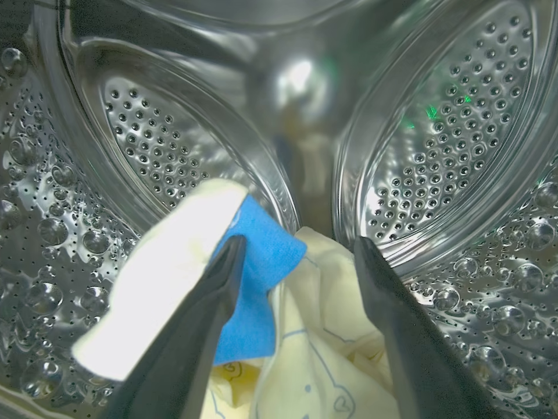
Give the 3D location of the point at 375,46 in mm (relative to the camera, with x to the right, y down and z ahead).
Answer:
(88, -148, 255)

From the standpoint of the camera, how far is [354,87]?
0.279 metres

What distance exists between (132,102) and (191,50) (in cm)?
7.8

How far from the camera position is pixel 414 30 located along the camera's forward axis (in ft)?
0.775

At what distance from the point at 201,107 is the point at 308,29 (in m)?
0.130

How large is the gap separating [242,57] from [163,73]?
3.28 inches

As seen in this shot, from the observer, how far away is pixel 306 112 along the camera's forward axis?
0.300 m

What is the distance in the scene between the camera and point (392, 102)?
0.884 ft

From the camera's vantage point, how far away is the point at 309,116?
30.1cm

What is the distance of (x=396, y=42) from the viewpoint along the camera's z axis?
0.246m

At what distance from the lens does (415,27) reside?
0.234m

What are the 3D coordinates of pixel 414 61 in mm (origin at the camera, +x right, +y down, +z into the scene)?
(122, -133, 247)

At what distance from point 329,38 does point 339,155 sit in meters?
0.111

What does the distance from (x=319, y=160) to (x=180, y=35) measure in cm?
18.0

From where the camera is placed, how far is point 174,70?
296 mm

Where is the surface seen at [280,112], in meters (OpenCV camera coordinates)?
(0.002, -0.103, 0.303)

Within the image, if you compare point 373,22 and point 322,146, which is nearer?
point 373,22

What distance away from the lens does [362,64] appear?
267 mm

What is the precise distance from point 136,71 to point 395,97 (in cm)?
25.6
